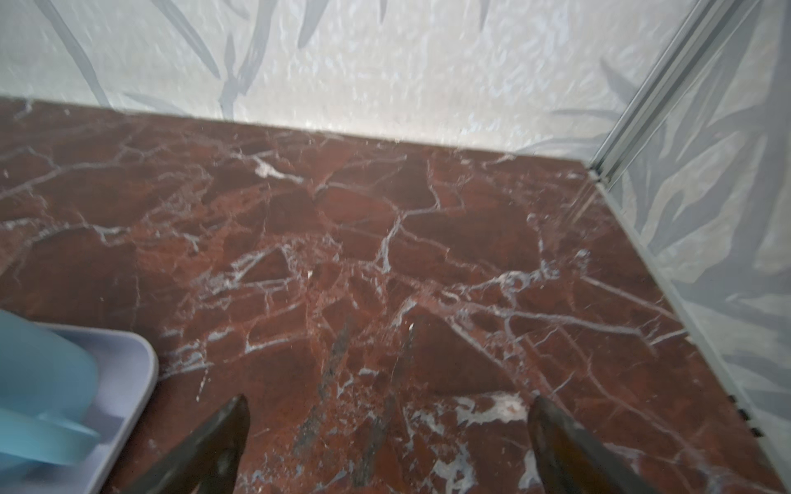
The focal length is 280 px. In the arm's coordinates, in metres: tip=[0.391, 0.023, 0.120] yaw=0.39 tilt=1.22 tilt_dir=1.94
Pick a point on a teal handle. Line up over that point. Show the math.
Teal handle: at (59, 434)
Spot straight below the gripper: (377, 463)
Offset right in the image: about -0.160 m
Offset up in the image: about 0.002 m
Image right, in the arm's axes = (cos(yaw), sin(yaw)) = (cos(0.39), sin(0.39)) = (0.925, 0.380)
Image up, in the arm's axes = (-sin(yaw), cos(yaw)) = (-0.380, 0.925)
Move = offset right * image right + offset up * image up = -0.160 * (0.925, 0.380) + 0.002 * (-0.380, 0.925) = (-0.149, -0.059) m
Goal = tip + move = (0.391, 0.023) + (-0.149, -0.059) = (0.242, -0.036) m
Distance to move = sqrt((-0.149)^2 + (-0.059)^2) = 0.160 m
Lined up before the move (within 0.02 m)? 0.160 >= 0.02, so no
